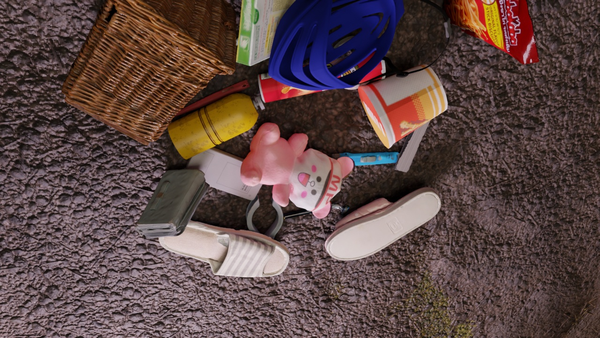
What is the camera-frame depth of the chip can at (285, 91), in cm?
74.8
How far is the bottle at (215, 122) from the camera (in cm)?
75.6
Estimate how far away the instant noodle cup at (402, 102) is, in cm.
78.0
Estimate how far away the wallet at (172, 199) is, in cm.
76.3
